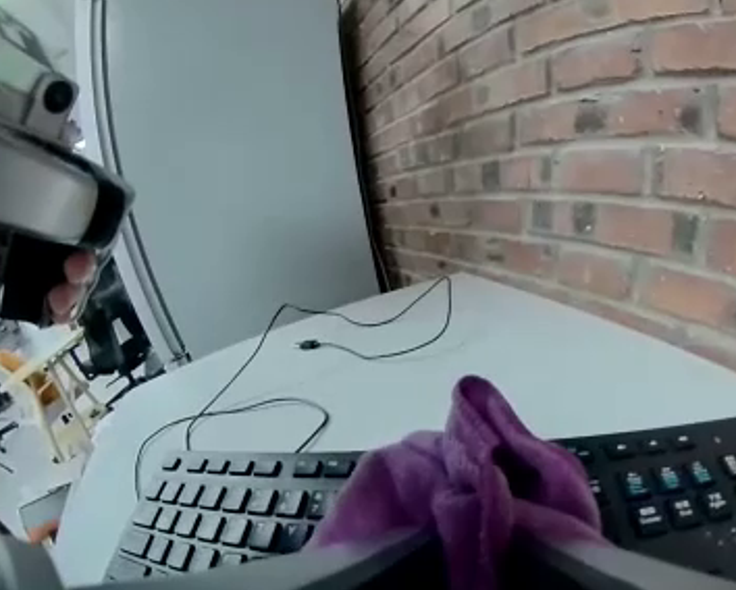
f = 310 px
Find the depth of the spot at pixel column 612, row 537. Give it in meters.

The spot at pixel column 612, row 537 sits about 0.075 meters away.

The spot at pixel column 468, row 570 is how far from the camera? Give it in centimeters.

Roughly 7.1 centimeters from the viewpoint.

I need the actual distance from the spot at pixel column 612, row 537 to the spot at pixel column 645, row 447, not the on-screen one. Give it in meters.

Roughly 0.056 meters in a straight line.

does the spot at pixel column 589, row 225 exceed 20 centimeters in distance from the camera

Yes

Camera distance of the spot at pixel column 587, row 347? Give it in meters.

The depth is 0.255 meters.

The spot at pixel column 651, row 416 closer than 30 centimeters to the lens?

Yes

